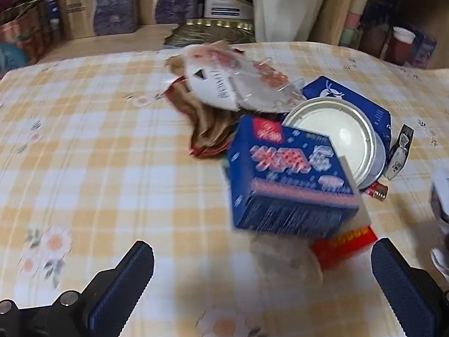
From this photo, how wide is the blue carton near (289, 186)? 9.1 centimetres wide.
